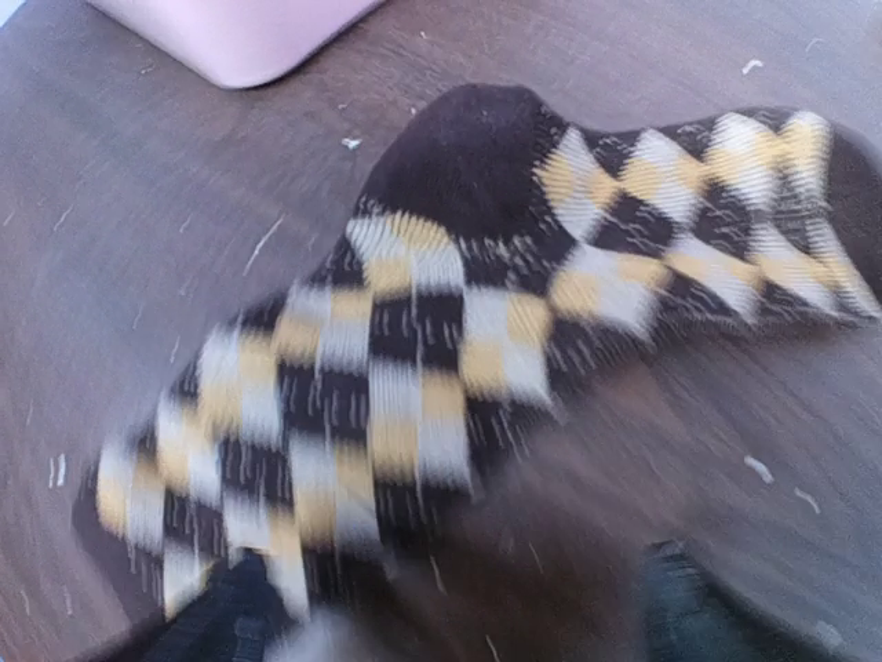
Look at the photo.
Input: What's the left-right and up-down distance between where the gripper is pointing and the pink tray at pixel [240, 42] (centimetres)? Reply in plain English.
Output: Getting the TCP in line with the pink tray at pixel [240, 42] takes 7.7 cm to the left and 12.7 cm up.
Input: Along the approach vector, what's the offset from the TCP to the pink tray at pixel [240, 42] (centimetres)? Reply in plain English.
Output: The approach depth from the fingertips to the pink tray at pixel [240, 42] is about 10.4 cm.
